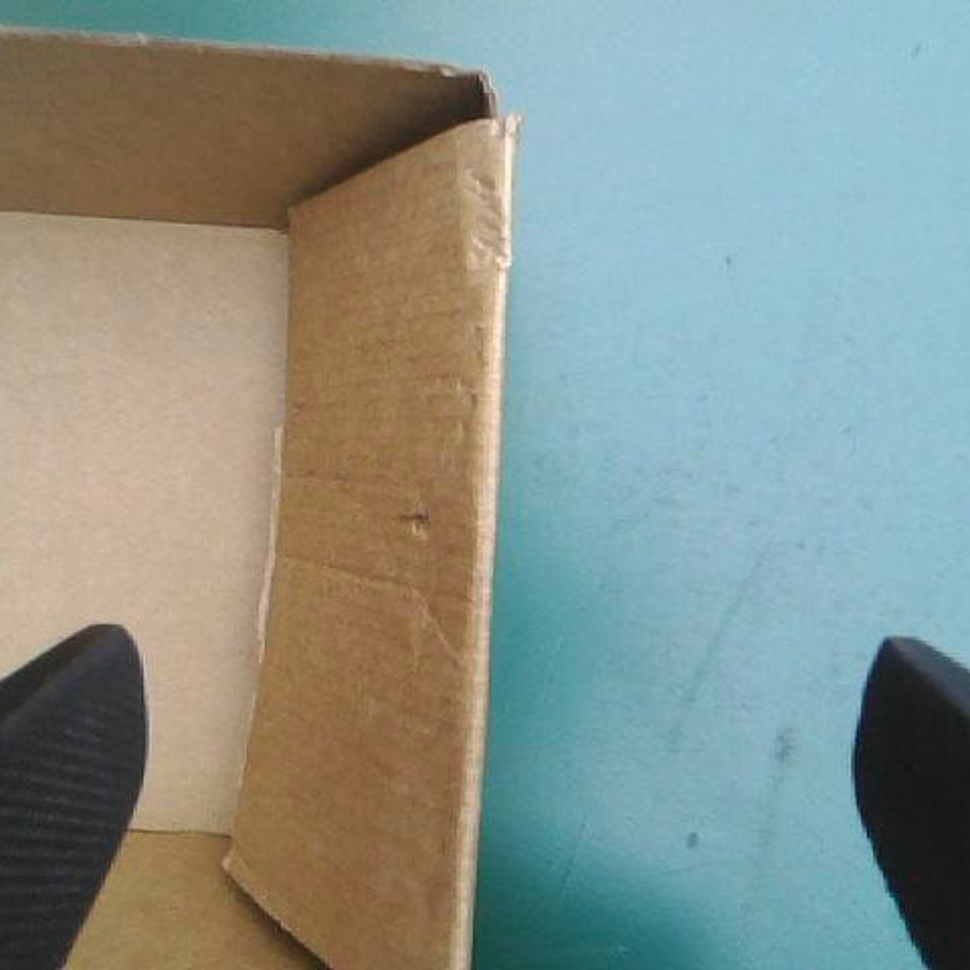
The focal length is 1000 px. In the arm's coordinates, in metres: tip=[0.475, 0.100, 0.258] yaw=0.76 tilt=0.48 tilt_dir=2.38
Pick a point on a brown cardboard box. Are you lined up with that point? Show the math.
Brown cardboard box: at (83, 211)
Going straight down, the gripper lands at: (508, 615)
Error right in the picture ≈ -0.123 m
Error up in the picture ≈ 0.114 m
Picture right, in the arm's axes = (cos(yaw), sin(yaw)) = (cos(0.76), sin(0.76)) = (0.725, 0.689)
Picture up, in the arm's axes = (-sin(yaw), cos(yaw)) = (-0.689, 0.725)
Move = error right × picture right + error up × picture up = -0.123 × (0.725, 0.689) + 0.114 × (-0.689, 0.725) = (-0.168, -0.002) m
Target = tip + move = (0.475, 0.100) + (-0.168, -0.002) = (0.307, 0.098) m
Length of the move = √((-0.168)² + (-0.002)²) = 0.168 m
Lined up (within 0.02 m)? 0.168 ≥ 0.02, so no
